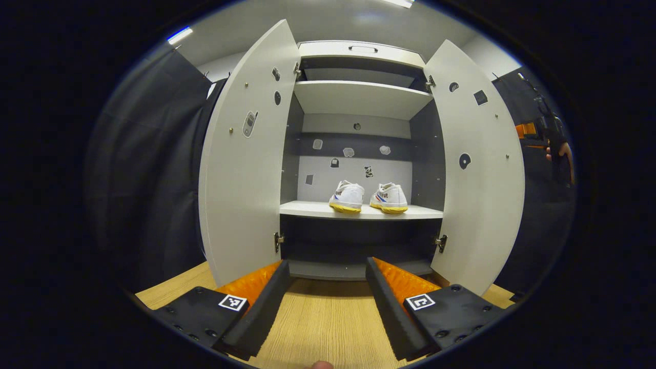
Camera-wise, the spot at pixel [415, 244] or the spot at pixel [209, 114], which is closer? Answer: the spot at pixel [415, 244]
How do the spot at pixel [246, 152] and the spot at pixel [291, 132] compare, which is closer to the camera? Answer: the spot at pixel [246, 152]
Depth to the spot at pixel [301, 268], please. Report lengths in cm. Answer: 43.3 cm
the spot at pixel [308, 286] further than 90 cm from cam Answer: no
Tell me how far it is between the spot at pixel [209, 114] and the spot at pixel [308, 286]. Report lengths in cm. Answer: 123.6 cm
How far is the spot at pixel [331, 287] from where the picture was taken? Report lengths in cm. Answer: 45.1 cm
